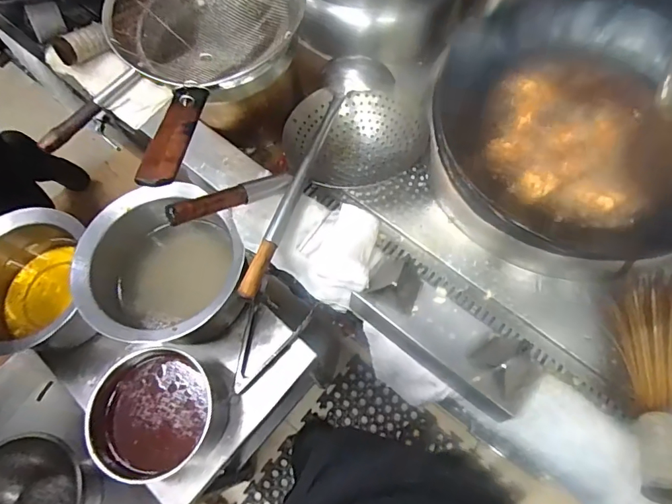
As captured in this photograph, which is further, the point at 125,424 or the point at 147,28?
the point at 125,424

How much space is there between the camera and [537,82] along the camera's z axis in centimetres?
69.2

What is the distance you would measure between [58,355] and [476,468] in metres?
1.108

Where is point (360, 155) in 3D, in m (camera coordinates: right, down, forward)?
(0.045, -0.174, 0.797)

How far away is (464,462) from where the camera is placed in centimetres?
134.1

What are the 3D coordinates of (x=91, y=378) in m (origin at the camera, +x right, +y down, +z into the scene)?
(-0.470, 0.239, 0.925)

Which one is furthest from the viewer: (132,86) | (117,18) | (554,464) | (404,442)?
(404,442)

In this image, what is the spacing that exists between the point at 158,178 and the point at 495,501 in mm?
1301

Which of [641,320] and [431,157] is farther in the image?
[431,157]

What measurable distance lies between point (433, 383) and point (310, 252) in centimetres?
25.4

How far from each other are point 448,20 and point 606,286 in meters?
0.557

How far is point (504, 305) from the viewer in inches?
28.09

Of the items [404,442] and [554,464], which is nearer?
[554,464]

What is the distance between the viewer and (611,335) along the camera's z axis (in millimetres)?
670

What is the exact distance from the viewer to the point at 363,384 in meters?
1.410

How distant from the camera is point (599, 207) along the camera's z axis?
2.050ft

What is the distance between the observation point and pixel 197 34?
0.664 m

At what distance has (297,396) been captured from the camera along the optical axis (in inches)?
47.95

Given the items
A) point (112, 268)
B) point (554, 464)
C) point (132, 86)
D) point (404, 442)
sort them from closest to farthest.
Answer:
point (554, 464) < point (132, 86) < point (112, 268) < point (404, 442)

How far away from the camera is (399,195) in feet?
2.528

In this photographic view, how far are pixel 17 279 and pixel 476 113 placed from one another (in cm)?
90.9

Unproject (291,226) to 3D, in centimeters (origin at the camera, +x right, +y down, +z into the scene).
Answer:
(-6.6, -4.0, 68.5)

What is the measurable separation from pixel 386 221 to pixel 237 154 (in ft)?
0.885
